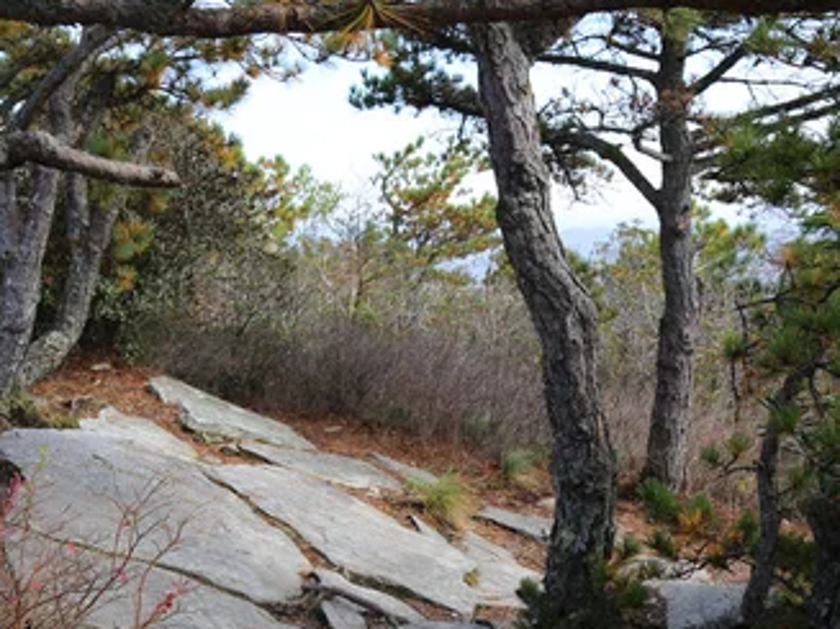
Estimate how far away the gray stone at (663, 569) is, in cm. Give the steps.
Endpoints: (616, 569), (707, 569)
Real span ≈ 33.5 cm
Span in the image = 707 - 616 = 91 px
Focal length ≈ 960 px
Distance = focal length · real span / span in the image = 960 · 33.5 / 91 = 353.4 cm
